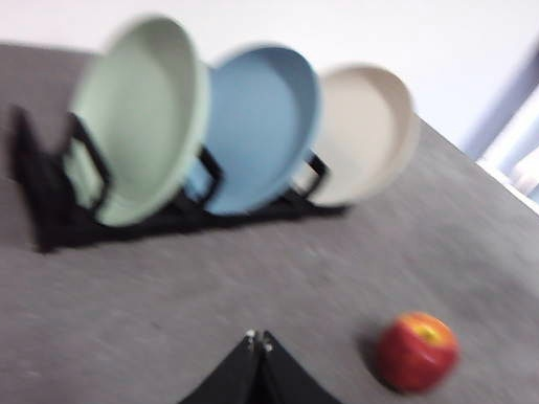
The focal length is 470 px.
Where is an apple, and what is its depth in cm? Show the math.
Location: (416, 351)
Edges: (385, 382), (443, 323)
Size in the image = √((443 - 385)² + (382 - 323)²) = 83 px
Real size ≈ 7.7 cm
Depth = focal length · real size / size in the image = 470 · 7.7 / 83 = 43.6 cm
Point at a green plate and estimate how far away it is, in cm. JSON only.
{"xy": [138, 114], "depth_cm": 47.3}
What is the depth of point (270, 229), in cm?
56.6
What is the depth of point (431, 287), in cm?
60.2
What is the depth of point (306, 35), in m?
0.951
